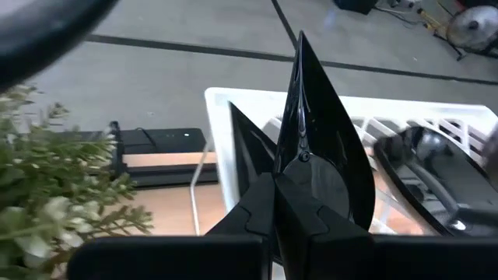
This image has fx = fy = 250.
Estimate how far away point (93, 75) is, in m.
1.411
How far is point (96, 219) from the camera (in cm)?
11.4
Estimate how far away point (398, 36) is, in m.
3.154
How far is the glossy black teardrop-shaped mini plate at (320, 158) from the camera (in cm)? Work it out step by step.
True span ≈ 4.1 cm
Edge pixels: (275, 160), (351, 122)
Apparent span = √((351 - 275)² + (160 - 122)²) = 85 px
Distance = focal length · true span / apparent span = 250 · 4.1 / 85 = 12.1 cm
